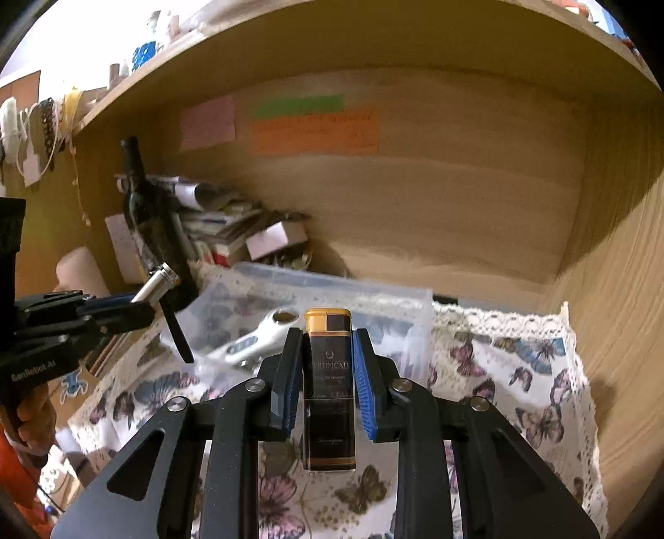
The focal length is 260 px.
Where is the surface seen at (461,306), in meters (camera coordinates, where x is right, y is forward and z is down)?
(0.190, 0.321, 0.043)

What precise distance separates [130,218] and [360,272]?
1.243ft

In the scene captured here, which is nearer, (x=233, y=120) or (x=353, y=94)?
(x=353, y=94)

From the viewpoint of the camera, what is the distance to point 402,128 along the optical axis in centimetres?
28.7

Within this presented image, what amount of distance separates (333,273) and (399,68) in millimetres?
345

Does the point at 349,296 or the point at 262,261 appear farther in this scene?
the point at 262,261

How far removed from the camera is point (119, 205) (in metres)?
0.365

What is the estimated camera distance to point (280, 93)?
12.15 inches

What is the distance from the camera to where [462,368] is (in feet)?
0.830

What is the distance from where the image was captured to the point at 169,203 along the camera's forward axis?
0.330 m

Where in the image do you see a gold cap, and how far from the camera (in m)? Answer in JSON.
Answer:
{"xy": [327, 321], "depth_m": 0.120}

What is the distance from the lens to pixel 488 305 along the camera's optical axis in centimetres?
31.7

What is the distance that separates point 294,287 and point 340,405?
0.270 metres

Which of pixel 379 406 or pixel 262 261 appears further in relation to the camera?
pixel 262 261

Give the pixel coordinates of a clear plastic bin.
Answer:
(332, 298)

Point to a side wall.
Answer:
[614, 331]

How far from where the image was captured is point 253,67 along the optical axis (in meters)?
0.260

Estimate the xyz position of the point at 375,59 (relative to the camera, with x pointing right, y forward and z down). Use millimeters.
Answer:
(63, 233, -273)

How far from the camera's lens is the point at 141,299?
0.475 feet

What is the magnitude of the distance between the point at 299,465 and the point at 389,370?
169mm
